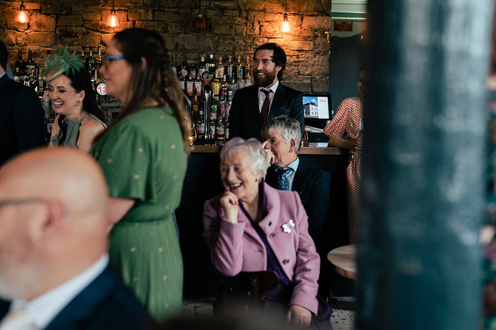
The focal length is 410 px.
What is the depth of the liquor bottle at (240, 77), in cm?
505.1
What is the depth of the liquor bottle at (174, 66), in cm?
523.8
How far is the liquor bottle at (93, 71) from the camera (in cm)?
497.3
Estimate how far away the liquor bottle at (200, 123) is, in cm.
469.9
